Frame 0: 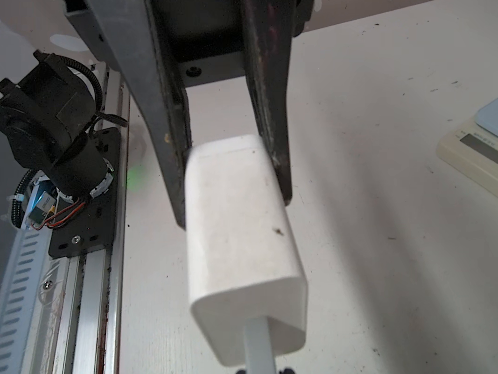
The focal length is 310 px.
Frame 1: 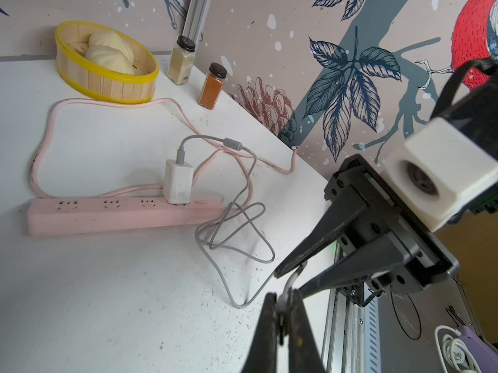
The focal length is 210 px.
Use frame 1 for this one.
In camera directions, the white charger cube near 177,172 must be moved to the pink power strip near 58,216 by 3.9in left, 2.0in down and 3.0in back.
